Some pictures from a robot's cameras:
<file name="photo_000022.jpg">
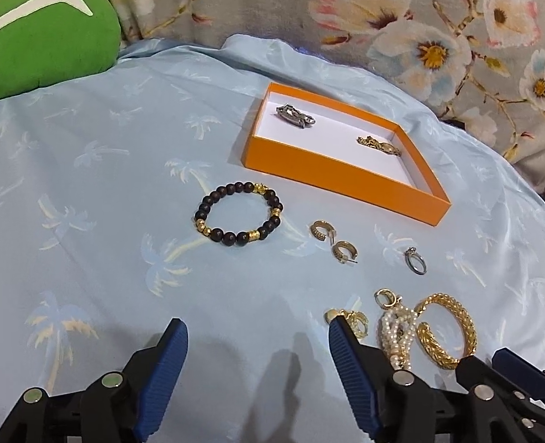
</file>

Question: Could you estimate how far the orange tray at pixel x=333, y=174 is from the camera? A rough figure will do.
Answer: Around 247mm.

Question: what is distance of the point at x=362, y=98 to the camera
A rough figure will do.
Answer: That's 447mm.

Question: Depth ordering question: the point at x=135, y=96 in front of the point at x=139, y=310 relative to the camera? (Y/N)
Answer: N

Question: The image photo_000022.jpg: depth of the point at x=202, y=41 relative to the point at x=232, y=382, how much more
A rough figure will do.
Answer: Close to 365mm.

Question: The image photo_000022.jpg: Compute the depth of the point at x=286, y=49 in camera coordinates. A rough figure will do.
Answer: The point at x=286, y=49 sits about 451mm away.

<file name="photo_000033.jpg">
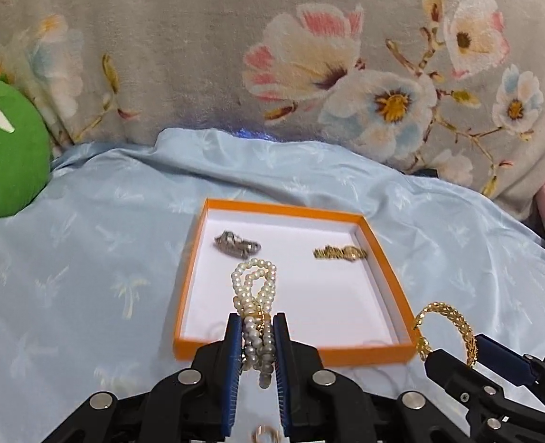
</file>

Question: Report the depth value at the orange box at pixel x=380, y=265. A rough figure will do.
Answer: I'd estimate 313mm.

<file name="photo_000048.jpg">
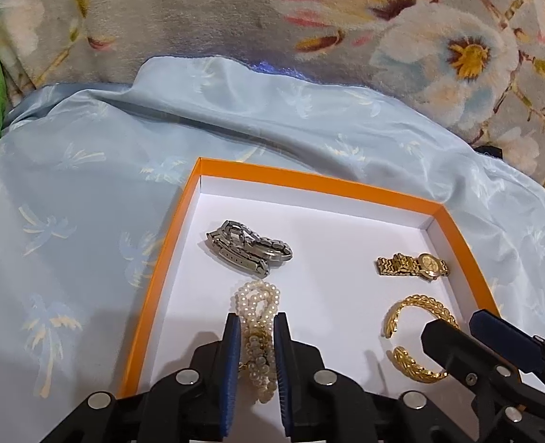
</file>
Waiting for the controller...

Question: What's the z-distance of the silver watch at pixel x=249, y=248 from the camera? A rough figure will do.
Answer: The silver watch at pixel x=249, y=248 sits about 168mm away.

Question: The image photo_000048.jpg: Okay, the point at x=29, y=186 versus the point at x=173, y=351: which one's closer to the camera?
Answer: Should be the point at x=173, y=351.

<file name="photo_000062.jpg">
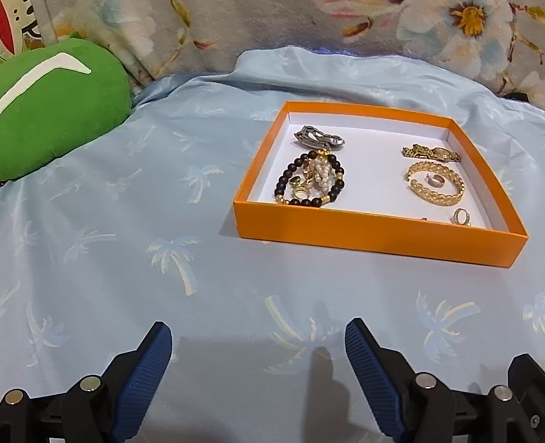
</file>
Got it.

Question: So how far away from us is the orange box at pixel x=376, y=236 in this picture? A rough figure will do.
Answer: I'd estimate 173mm.

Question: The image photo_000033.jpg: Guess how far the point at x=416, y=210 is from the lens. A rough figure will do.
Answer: That's 434mm.

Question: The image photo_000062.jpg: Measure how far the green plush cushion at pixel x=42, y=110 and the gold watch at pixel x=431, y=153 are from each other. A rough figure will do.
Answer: It's about 548mm.

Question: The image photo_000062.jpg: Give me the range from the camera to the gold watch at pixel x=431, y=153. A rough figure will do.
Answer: Depth: 270mm.

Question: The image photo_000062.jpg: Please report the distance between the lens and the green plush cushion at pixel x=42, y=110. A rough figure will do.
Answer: Its depth is about 336mm.

